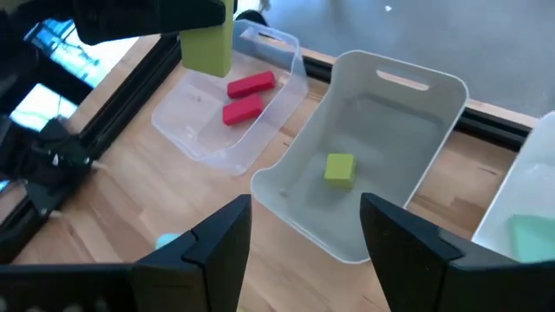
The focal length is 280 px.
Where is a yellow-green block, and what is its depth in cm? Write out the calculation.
Pixel: (340, 165)
Edges: (338, 187), (341, 154)
Size in the image = sqrt((341 - 338)^2 + (187 - 154)^2) = 33 px
Actual size ≈ 3.8 cm
Distance from the camera = focal length * actual size / size in the image = 280 * 3.8 / 33 = 32.2 cm
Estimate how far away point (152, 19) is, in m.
0.17
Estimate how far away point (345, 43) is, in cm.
163.2
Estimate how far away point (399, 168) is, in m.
0.32
